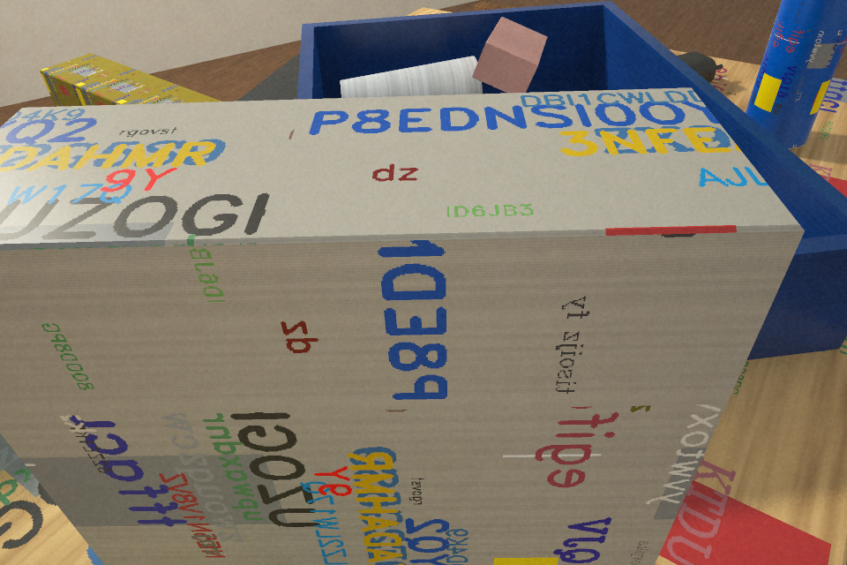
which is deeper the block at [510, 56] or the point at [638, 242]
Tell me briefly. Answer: The farther one is the block at [510, 56].
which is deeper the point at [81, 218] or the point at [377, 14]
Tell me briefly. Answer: The farther one is the point at [377, 14].
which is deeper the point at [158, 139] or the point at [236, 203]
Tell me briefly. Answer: The farther one is the point at [158, 139].
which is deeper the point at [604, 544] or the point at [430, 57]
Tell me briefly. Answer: The farther one is the point at [430, 57].
